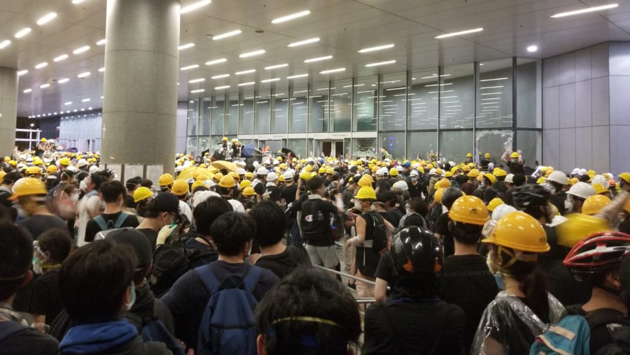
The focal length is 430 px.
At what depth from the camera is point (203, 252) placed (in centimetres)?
325

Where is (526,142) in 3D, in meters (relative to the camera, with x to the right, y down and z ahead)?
(10.97, -1.79, 22.25)

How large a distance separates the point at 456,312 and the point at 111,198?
402 cm

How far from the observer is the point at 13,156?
2159 cm

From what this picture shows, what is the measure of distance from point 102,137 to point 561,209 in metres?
9.92

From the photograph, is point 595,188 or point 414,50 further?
point 414,50

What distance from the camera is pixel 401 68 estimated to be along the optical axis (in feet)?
82.7

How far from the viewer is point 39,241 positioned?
3.02 m

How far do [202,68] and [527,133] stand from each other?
18.5m

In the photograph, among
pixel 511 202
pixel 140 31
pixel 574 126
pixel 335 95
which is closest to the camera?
pixel 511 202

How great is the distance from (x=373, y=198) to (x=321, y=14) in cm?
1028

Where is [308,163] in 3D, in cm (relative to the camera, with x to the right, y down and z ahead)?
(-27, -56, 1694)

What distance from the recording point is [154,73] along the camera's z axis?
34.0 feet

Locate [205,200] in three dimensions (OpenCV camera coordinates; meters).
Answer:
(-0.91, 0.19, 3.57)

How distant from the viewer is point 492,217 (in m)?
4.62

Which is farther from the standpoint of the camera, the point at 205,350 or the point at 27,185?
the point at 27,185

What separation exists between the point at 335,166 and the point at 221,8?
704 cm

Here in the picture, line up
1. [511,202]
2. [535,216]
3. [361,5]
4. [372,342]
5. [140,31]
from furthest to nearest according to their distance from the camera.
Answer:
1. [361,5]
2. [140,31]
3. [511,202]
4. [535,216]
5. [372,342]

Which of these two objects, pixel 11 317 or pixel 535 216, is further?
pixel 535 216

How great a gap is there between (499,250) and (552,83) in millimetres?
22296

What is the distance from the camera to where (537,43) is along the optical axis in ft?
62.4

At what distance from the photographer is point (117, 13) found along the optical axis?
34.0ft

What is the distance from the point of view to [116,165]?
10.4m
